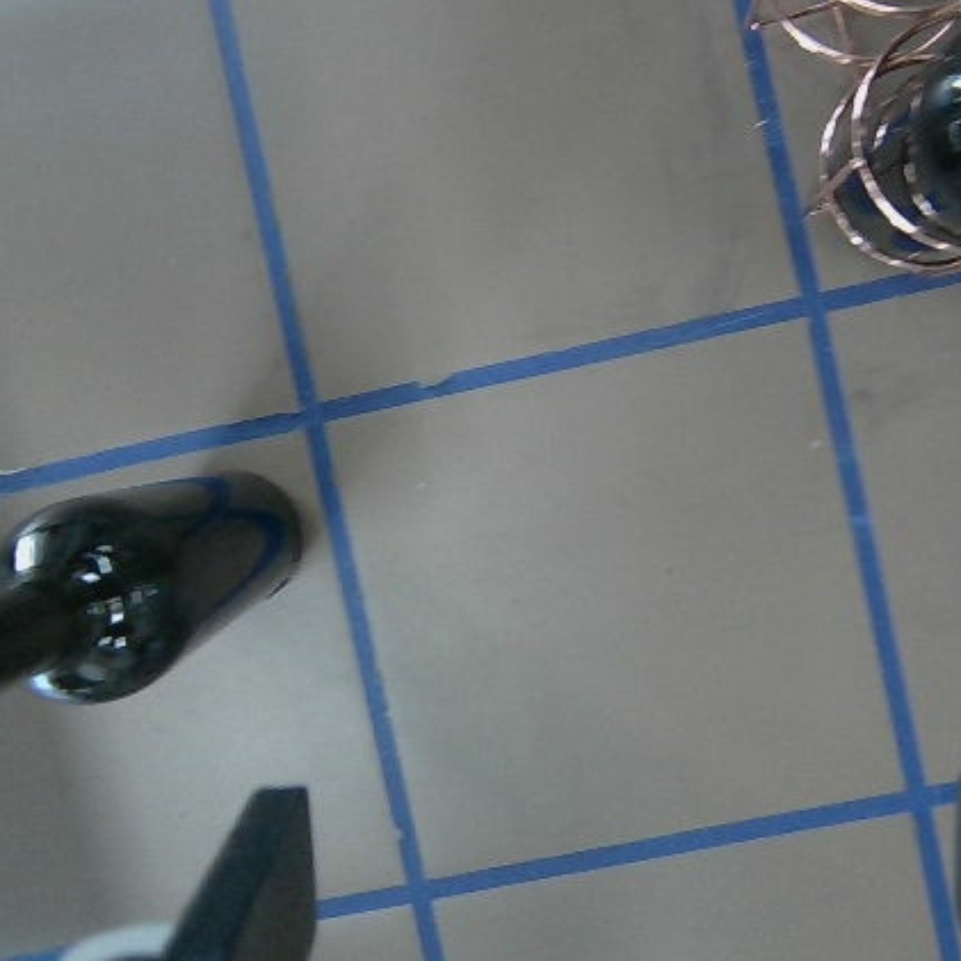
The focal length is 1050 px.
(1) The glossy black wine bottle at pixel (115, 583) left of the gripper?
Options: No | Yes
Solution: Yes
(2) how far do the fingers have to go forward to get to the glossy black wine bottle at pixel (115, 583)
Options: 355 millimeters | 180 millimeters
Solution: 180 millimeters
